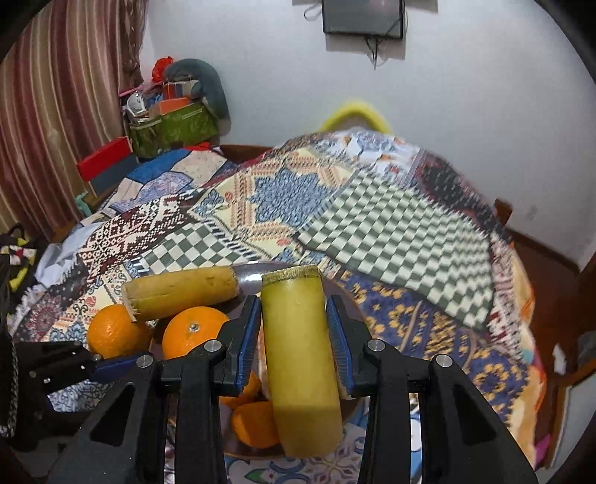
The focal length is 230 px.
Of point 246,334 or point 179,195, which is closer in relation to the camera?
point 246,334

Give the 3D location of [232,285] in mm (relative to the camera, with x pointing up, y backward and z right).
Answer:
(-35, -207, -54)

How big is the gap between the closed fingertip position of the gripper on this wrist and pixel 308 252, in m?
0.152

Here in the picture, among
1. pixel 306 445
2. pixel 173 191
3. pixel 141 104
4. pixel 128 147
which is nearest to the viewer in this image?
pixel 306 445

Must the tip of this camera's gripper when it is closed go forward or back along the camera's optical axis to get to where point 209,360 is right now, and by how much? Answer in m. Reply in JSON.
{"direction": "back", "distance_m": 0.060}

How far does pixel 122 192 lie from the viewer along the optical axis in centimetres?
73.7

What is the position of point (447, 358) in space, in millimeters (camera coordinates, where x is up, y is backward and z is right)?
(-41, -64, 58)

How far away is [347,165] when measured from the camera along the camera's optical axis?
0.385 meters

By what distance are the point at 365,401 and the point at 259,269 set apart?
0.545 ft

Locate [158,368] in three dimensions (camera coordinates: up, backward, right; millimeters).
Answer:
(-44, -65, -48)

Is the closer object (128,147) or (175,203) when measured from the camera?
(175,203)

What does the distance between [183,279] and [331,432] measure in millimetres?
158

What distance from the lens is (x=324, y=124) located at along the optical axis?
1198 mm

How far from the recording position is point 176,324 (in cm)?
15.5

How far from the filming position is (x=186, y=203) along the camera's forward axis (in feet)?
1.105

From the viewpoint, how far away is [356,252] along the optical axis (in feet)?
0.898

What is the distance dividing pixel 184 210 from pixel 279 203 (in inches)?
5.91

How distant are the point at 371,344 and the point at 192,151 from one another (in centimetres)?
104.6

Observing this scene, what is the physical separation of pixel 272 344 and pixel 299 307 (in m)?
0.024

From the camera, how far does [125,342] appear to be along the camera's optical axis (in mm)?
142

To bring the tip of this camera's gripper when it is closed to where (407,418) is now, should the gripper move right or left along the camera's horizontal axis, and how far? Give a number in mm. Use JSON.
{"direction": "right", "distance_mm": 30}

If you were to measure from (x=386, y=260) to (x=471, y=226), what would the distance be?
19.8cm

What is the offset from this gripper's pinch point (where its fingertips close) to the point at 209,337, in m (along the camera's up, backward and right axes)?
(-0.028, -0.019, -0.059)

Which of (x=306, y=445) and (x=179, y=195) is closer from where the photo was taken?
(x=306, y=445)

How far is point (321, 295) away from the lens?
4.68 inches

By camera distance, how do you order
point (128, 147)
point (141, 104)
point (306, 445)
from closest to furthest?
point (306, 445) < point (128, 147) < point (141, 104)

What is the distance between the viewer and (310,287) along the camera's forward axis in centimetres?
11.8
